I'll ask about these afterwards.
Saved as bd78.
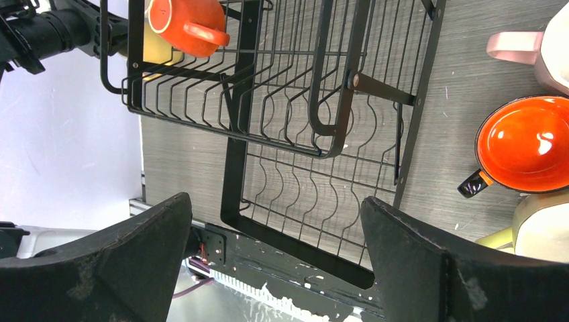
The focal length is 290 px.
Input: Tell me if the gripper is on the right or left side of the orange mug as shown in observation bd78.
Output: Right.
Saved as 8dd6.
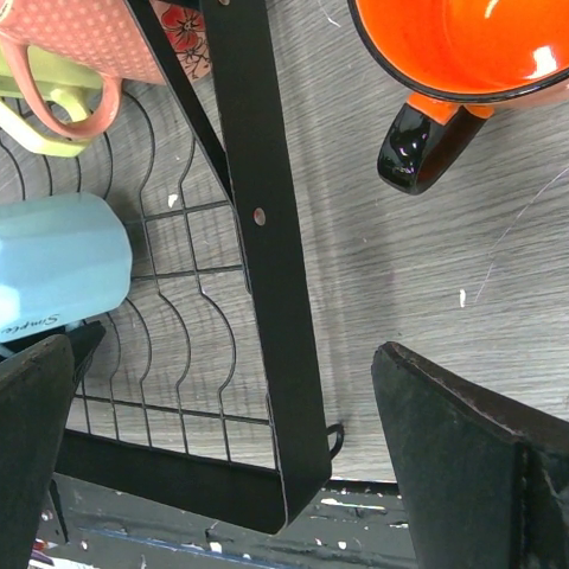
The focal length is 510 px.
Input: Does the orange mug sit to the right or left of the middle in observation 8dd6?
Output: Right.
